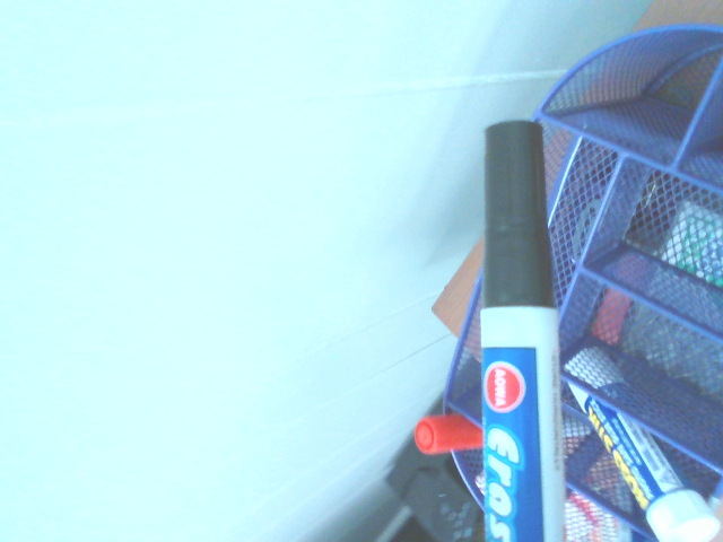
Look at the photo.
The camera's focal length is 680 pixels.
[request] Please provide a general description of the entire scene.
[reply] A marker with a black cap and a blue and white label is seen in front of a blue mesh desk organizer. The organizer has several compartments holding various items, including a white tube-like item with a blue and yellow label. A large, pale surface fills the left side of the view.
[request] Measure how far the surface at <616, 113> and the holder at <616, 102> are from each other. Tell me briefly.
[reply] The distance is about 0.5 inches.
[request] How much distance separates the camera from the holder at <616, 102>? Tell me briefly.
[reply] I'd estimate 11.6 inches.
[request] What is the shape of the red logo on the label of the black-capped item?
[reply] Round
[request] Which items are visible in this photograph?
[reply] Black-capped marker, red-tipped object, mesh organizer, white tube-like item
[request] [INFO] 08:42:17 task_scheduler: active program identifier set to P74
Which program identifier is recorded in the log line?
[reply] P74
